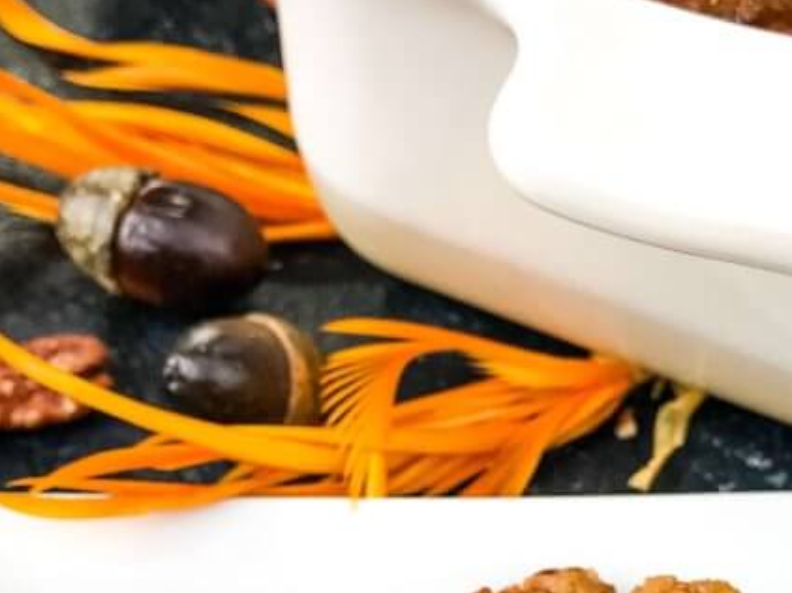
<question>How long is the acorn seen at x=160, y=239 in actual size?</question>
<answer>About 3.5 centimetres.</answer>
<question>Teleop here, how wide is the acorn seen at x=160, y=239 so I can set the jaws?</question>
<answer>About 2.1 centimetres.</answer>
